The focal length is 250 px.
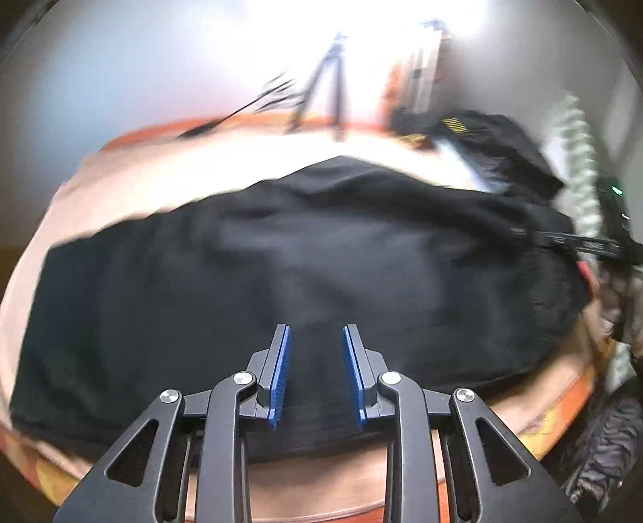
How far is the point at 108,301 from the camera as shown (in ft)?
0.450

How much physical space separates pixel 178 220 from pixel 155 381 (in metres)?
0.135

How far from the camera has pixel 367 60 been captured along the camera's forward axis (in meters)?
0.370

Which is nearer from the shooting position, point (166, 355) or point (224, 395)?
point (224, 395)

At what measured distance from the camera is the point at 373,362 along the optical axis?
0.276 feet

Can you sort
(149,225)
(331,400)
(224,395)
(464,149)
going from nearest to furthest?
(224,395) < (331,400) < (149,225) < (464,149)

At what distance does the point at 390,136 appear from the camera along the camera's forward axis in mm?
438

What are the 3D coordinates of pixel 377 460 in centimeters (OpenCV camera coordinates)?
(3.3, 10.6, 10.3)

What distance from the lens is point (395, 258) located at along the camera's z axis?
0.587 feet

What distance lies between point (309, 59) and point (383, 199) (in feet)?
1.157

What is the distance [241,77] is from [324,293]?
46.2 cm

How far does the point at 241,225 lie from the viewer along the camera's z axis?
0.191 meters

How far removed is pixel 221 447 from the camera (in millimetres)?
45

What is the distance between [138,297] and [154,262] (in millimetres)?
31

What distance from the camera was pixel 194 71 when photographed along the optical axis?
1.056 feet

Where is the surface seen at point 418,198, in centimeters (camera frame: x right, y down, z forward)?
(9.2, -6.3, 20.7)

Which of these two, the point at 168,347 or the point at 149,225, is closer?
the point at 168,347

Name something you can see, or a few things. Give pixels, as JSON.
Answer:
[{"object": "tripod", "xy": [339, 86]}]
